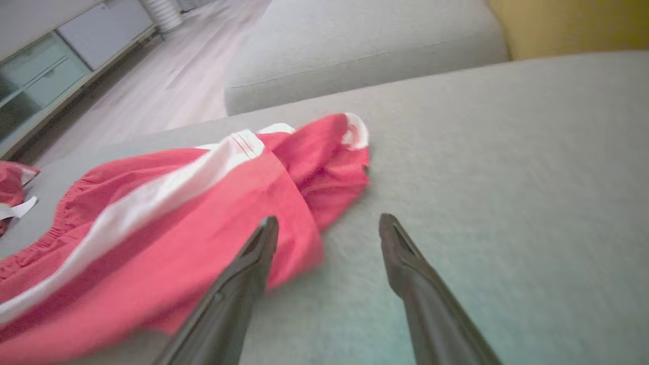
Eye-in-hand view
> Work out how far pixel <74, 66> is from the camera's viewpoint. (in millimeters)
Looks like 1725 mm.
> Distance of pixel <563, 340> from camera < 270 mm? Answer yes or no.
yes
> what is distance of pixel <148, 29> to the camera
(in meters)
Depth: 2.336 m.
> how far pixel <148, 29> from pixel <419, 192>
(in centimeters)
Straight line: 325.8 cm.
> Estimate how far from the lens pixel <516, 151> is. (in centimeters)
It's 18.4 cm away.
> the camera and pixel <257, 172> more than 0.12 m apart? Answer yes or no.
yes
